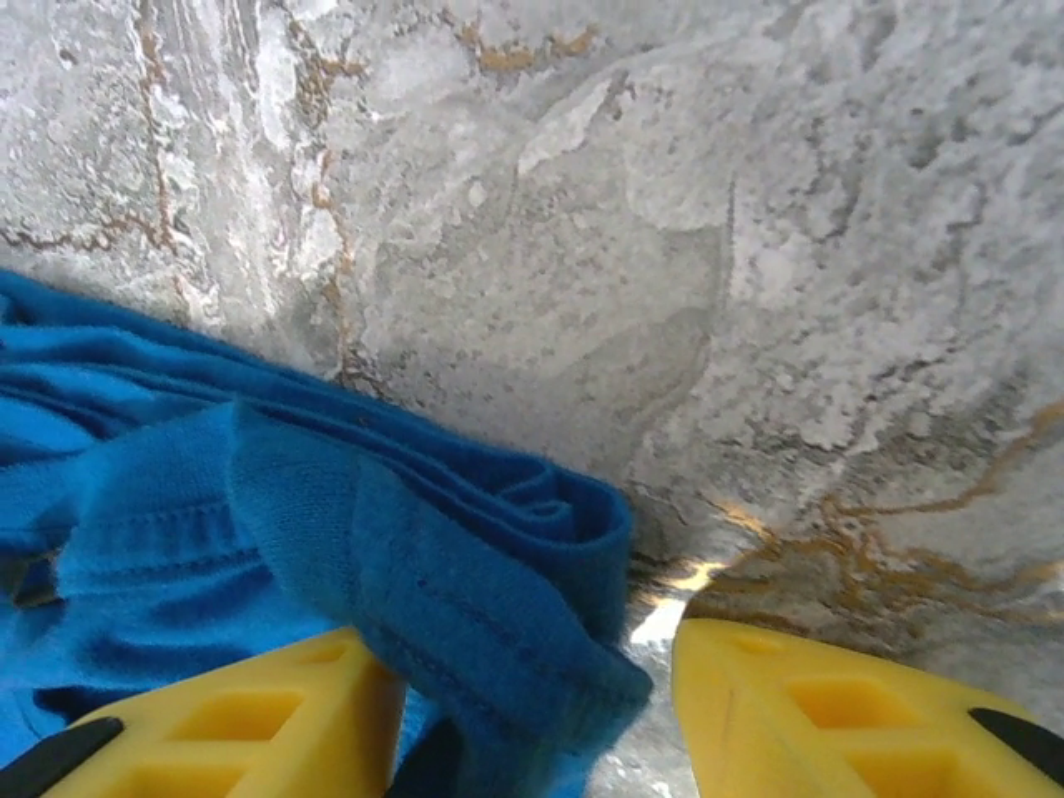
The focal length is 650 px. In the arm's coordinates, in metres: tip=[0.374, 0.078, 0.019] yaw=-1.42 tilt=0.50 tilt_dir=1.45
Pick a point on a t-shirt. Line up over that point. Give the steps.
T-shirt: pixel (433, 582)
Spot straight below the gripper: (541, 645)
Gap right in the picture ≈ -0.006 m
Gap up in the picture ≈ 0.018 m
Picture right, in the arm's axes = (cos(yaw), sin(yaw)) = (cos(-1.42), sin(-1.42)) = (0.150, -0.989)
Picture up, in the arm's axes = (-sin(yaw), cos(yaw)) = (0.989, 0.150)
Move = gap right × picture right + gap up × picture up = -0.006 × (0.150, -0.989) + 0.018 × (0.989, 0.150) = (0.017, 0.009) m
Target = tip + move = (0.374, 0.078) + (0.017, 0.009) = (0.391, 0.087) m
Length of the move = √(0.017² + 0.009²) = 0.019 m
Lined up already (within 0.02 m)? 0.019 < 0.02, so yes
